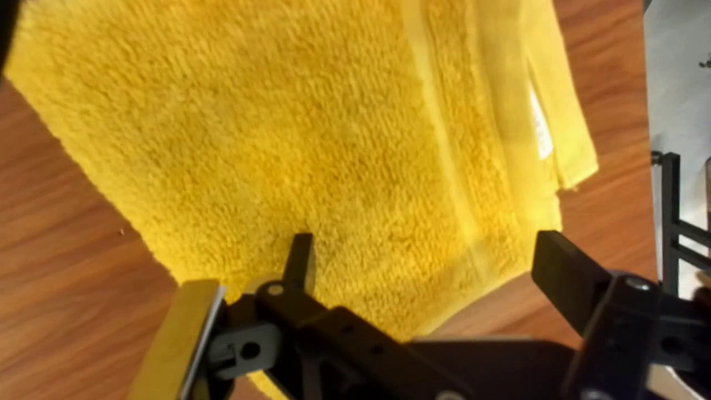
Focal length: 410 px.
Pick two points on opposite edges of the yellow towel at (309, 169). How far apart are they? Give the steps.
Physical size: about 19.7 cm
Edges: (83, 169), (594, 169)
Size in pixels = 594 - 83 = 511 px
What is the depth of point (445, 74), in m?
0.147
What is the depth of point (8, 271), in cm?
14.3
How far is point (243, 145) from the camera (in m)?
0.142
